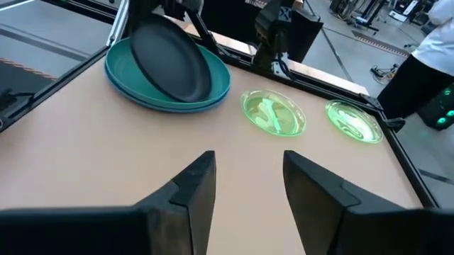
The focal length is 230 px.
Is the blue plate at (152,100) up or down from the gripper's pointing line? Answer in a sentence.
Move down.
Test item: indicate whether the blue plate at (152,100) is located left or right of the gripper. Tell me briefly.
Left, I think.
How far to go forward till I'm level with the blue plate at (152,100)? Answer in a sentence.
It's 29.6 cm.
